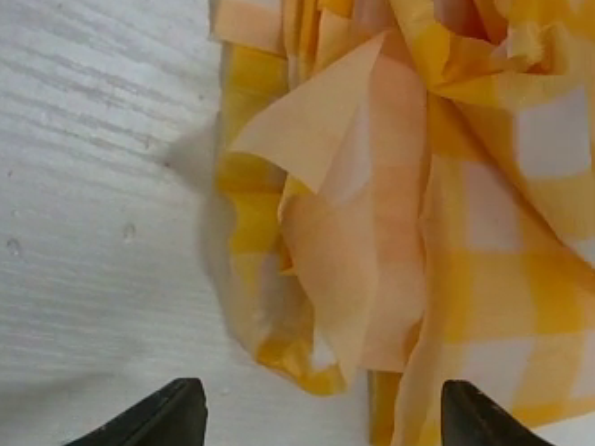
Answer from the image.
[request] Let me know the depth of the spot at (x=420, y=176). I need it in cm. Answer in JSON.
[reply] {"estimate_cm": 18.8}
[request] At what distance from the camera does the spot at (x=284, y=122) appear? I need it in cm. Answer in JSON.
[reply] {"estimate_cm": 15.8}
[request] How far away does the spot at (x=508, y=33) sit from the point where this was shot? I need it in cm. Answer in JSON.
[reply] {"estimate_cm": 16.7}
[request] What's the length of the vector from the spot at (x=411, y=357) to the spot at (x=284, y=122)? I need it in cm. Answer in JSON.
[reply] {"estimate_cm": 7.6}
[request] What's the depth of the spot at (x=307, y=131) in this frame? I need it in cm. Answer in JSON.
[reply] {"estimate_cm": 15.9}
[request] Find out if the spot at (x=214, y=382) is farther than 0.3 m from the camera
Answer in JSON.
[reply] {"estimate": false}
